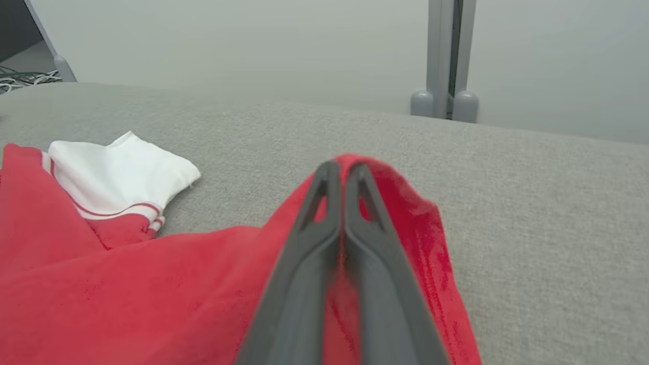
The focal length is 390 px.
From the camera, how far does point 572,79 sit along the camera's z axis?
51.5 cm

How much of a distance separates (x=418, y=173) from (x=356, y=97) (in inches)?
16.90

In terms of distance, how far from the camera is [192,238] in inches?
8.63

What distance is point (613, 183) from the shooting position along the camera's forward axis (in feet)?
0.820

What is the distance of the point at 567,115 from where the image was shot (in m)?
0.550

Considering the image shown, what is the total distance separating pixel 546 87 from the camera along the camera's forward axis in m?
0.538

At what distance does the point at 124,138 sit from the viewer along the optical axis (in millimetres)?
352

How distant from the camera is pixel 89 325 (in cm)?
18.5

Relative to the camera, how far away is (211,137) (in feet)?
1.161

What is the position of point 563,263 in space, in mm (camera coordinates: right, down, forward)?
(130, 44, 204)

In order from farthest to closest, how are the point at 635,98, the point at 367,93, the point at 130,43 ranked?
the point at 130,43, the point at 367,93, the point at 635,98

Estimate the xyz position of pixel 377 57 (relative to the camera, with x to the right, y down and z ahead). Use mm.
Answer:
(86, -205, 614)

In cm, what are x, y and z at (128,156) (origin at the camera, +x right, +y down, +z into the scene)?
(-16.0, -2.2, 32.2)

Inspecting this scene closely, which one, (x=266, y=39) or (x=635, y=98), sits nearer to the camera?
(x=635, y=98)

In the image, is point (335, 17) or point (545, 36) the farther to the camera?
point (335, 17)

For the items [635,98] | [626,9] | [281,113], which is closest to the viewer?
[281,113]

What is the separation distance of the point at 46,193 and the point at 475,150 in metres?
0.306

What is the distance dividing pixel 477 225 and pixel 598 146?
0.499 ft

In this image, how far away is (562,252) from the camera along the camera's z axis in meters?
0.209

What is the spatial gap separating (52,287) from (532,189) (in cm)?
28.3

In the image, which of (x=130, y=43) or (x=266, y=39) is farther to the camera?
(x=130, y=43)

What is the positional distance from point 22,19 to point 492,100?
224.3cm

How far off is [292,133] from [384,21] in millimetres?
325
